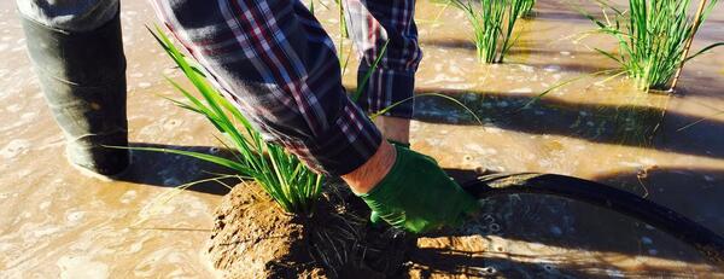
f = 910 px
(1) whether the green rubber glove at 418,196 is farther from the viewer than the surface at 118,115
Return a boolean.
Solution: false
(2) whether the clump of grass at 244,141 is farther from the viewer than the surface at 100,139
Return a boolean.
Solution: false
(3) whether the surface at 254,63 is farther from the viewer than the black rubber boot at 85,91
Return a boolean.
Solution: false
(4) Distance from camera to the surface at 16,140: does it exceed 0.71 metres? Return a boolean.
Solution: true
